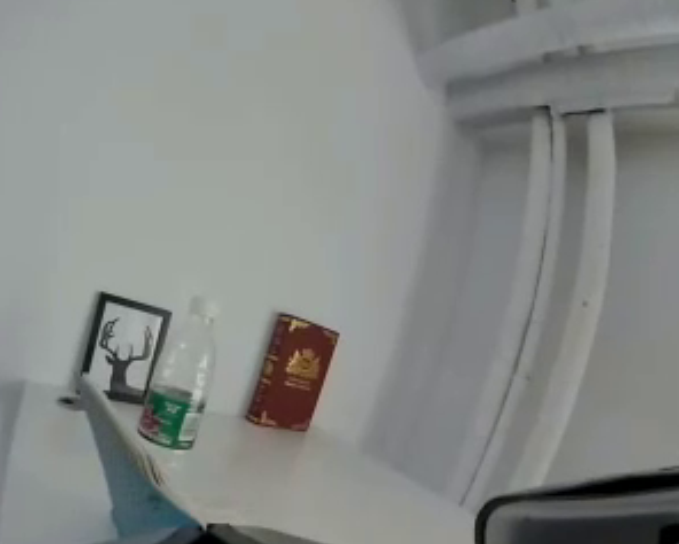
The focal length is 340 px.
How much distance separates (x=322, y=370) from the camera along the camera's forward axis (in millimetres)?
877

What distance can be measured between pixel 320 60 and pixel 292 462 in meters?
0.974

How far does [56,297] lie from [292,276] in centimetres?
53.5

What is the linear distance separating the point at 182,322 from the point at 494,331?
1.078 metres

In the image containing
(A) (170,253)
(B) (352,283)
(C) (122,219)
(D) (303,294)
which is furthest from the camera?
(B) (352,283)

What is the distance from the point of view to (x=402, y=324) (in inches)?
46.18

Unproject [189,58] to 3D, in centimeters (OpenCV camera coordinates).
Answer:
(-27.6, -47.2, 66.7)

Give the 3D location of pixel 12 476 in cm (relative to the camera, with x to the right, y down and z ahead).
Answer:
(-29.7, 18.9, 18.8)

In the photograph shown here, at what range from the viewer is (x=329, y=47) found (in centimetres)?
95.2

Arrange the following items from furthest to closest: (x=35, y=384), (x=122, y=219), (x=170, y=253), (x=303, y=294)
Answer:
(x=303, y=294) > (x=170, y=253) > (x=122, y=219) > (x=35, y=384)

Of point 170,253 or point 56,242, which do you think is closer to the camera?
point 56,242

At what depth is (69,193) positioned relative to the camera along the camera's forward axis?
49.8 centimetres

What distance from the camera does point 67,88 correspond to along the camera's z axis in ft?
1.615

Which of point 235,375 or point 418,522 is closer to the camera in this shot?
point 418,522

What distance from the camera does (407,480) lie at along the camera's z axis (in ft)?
2.404

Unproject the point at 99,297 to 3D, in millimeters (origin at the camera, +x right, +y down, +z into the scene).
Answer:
(-426, 30, 527)

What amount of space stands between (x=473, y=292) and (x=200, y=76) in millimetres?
1156

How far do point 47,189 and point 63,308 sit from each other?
22.4cm

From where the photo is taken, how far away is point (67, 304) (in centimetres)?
48.7

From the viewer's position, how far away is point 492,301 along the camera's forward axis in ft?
4.377

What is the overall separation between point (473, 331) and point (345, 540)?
3.561 feet

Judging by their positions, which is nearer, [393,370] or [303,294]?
[303,294]

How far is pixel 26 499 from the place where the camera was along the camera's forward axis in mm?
172
